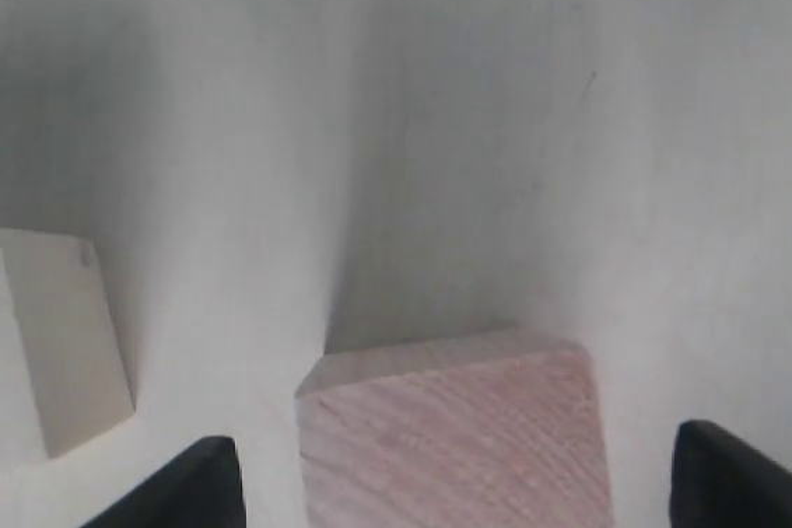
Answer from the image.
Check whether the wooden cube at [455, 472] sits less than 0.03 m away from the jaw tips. yes
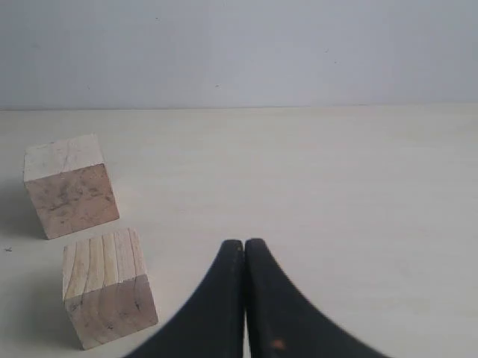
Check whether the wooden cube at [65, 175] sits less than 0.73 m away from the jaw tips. yes
